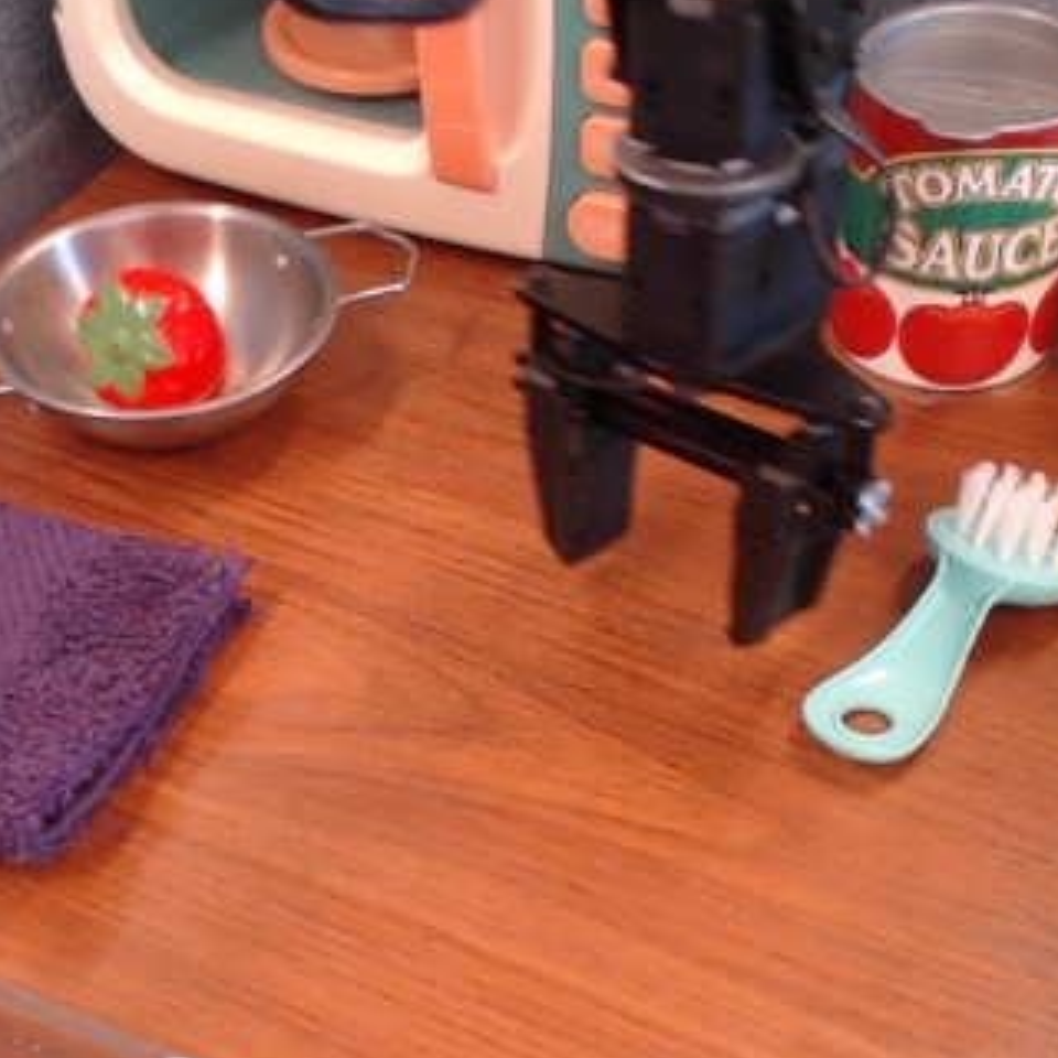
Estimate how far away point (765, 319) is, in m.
0.446
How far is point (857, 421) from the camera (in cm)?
42.6
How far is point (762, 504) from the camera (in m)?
0.445
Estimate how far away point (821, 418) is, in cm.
44.7
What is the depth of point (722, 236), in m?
0.424
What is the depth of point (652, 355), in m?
0.449
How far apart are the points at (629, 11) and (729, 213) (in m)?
0.047
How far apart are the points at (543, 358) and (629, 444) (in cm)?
3.5
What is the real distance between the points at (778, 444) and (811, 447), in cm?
1.5
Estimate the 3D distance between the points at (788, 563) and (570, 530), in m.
0.068
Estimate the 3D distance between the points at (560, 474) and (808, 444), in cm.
7.2
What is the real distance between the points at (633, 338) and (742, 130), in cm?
5.8
